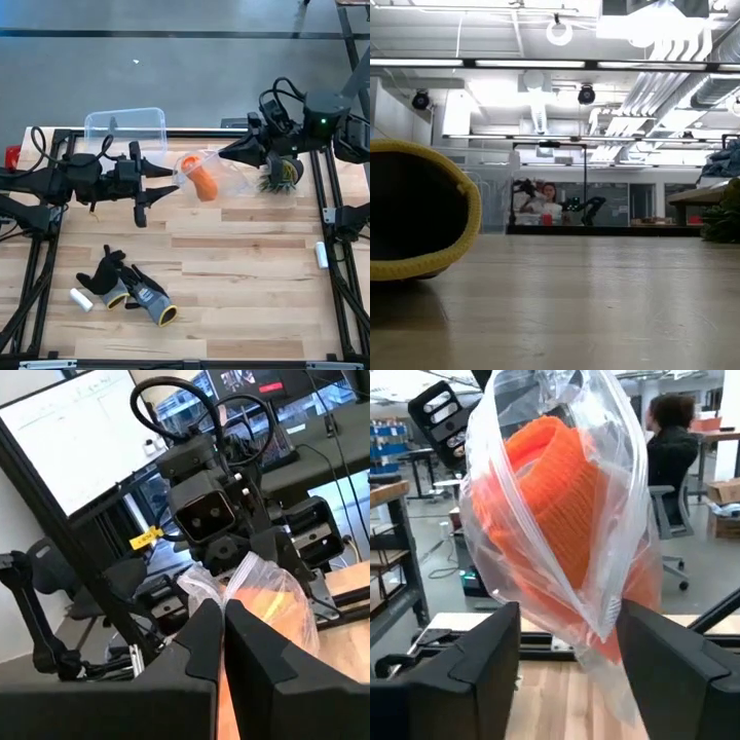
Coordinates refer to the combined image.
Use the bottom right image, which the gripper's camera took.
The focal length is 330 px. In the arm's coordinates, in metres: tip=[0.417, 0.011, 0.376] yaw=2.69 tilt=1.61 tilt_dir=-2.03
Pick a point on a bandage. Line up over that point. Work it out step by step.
Bandage: pixel (554, 503)
Going straight down, the gripper lands at: (571, 615)
Gap right in the image ≈ -0.003 m
Gap up in the image ≈ 0.012 m
Image right, in the arm's axes = (cos(yaw), sin(yaw)) = (cos(2.69), sin(2.69)) = (-0.900, 0.436)
Image up, in the arm's axes = (-sin(yaw), cos(yaw)) = (-0.436, -0.900)
Move = gap right × image right + gap up × image up = -0.003 × (-0.900, 0.436) + 0.012 × (-0.436, -0.900) = (-0.003, -0.012) m
New position = tip + move = (0.417, 0.011) + (-0.003, -0.012) = (0.414, -0.001) m
Length of the move = √((-0.003)² + (-0.012)²) = 0.012 m
Lined up before the move (within 0.02 m)? 0.012 < 0.02, so yes
